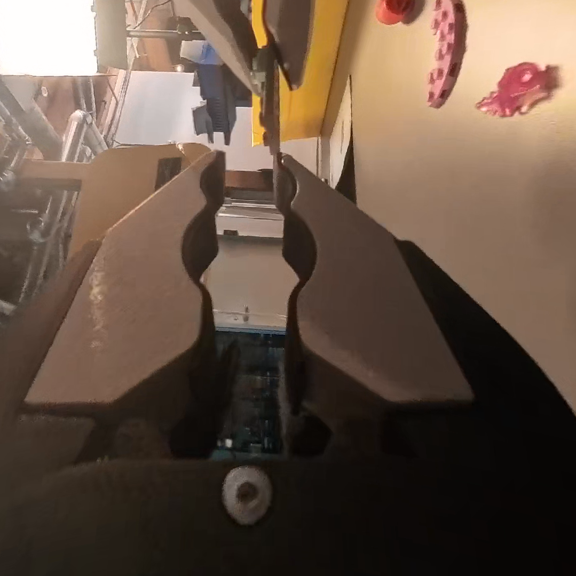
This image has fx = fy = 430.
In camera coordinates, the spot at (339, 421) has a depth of 8 centimetres.
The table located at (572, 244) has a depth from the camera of 11 centimetres.
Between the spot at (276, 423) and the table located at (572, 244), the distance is 498 centimetres.
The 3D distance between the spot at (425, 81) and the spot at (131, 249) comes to 17 centimetres.
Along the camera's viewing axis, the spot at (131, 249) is 9 centimetres out.
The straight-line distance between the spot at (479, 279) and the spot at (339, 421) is 10 centimetres.
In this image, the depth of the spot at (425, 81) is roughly 20 centimetres.
